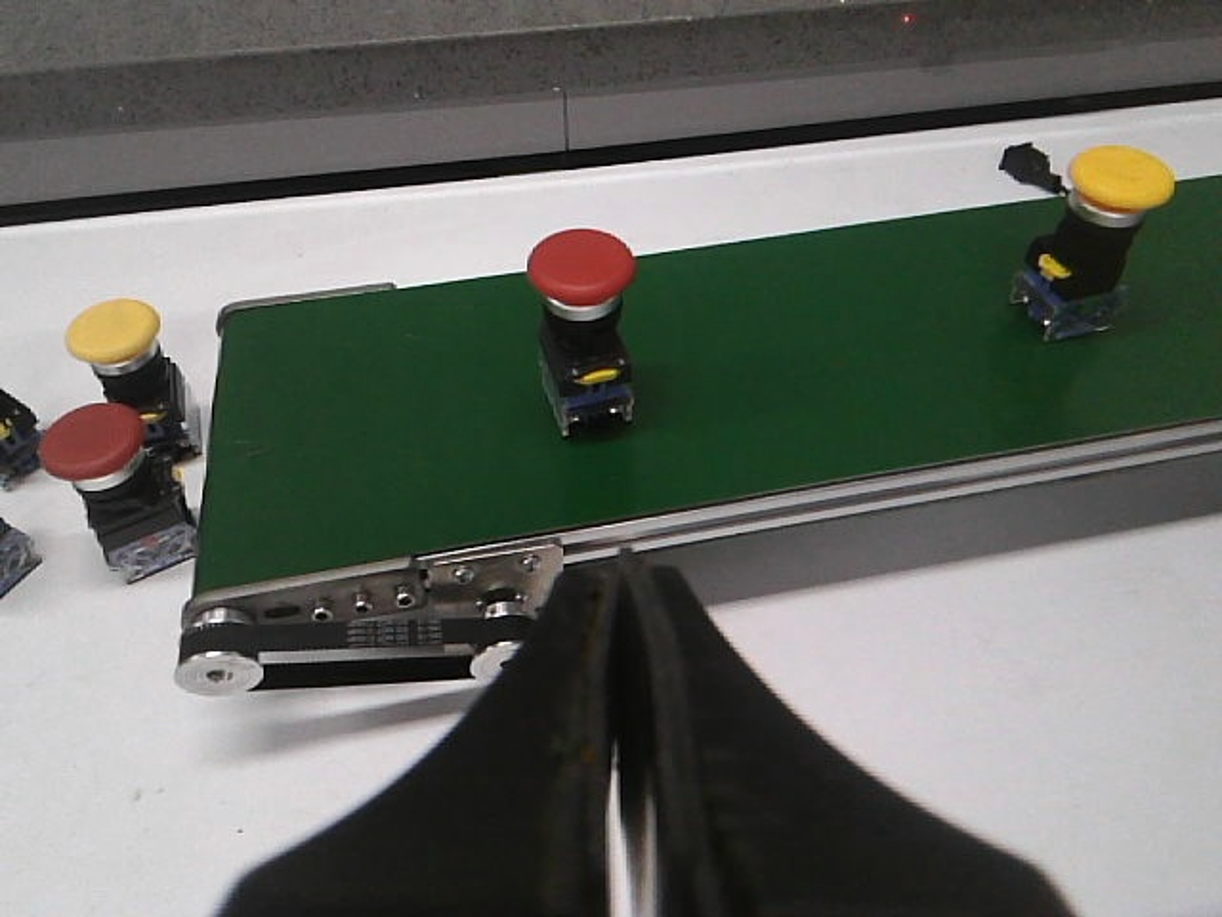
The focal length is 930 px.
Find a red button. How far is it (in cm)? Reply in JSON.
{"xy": [579, 266], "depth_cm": 32.2}
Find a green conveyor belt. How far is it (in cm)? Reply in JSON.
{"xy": [384, 428], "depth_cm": 37.5}
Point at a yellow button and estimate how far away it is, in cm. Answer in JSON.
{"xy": [111, 333], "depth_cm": 40.5}
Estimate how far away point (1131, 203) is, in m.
0.35
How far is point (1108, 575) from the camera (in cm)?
40.9
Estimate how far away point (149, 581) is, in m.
0.41
